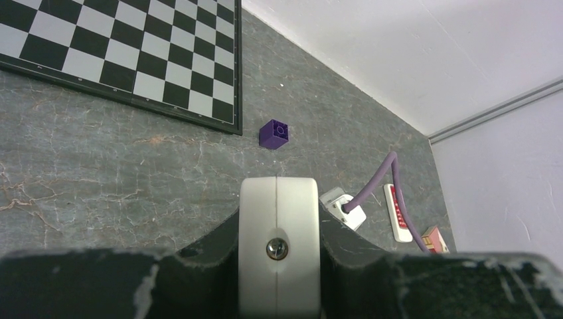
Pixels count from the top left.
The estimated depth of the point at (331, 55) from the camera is 0.729 m.
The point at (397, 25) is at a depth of 0.655 m.
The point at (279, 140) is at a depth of 0.465 m.
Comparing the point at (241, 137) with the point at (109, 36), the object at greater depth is the point at (241, 137).
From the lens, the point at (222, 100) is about 0.441 m away.
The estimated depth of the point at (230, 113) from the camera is 0.442 m.
